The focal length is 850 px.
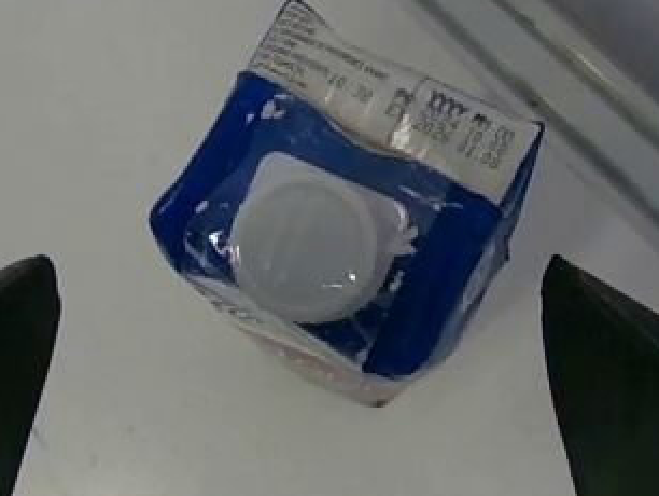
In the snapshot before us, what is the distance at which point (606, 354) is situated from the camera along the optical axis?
0.117 metres

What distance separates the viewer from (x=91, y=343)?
39.6 centimetres

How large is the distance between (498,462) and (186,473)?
0.139 meters

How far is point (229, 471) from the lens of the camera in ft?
1.261

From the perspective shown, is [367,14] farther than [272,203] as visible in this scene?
Yes

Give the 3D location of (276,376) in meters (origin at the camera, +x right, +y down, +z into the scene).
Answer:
(-0.024, 0.058, 0.391)

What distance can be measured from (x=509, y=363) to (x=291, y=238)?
0.249m

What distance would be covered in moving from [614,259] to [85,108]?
0.265 metres

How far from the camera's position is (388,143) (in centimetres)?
16.9

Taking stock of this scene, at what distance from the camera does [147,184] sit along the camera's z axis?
0.408 meters

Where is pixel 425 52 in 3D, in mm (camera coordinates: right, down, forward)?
(47, -97, 413)

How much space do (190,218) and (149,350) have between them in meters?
0.237

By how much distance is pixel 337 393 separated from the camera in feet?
1.269

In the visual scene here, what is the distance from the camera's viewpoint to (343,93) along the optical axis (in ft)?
0.564

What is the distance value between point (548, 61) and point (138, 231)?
22.2 centimetres

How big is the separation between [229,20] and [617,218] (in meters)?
0.213

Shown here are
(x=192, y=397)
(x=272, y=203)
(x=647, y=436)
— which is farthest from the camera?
(x=192, y=397)

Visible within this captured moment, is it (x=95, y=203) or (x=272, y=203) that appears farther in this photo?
(x=95, y=203)

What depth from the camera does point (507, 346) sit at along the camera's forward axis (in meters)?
0.391

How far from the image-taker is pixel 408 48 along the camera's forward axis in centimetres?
41.4

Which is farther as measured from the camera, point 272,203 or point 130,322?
point 130,322

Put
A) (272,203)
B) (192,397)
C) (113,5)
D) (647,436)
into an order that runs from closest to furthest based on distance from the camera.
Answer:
(647,436) < (272,203) < (192,397) < (113,5)

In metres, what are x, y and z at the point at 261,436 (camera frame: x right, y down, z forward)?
(-0.030, 0.084, 0.387)
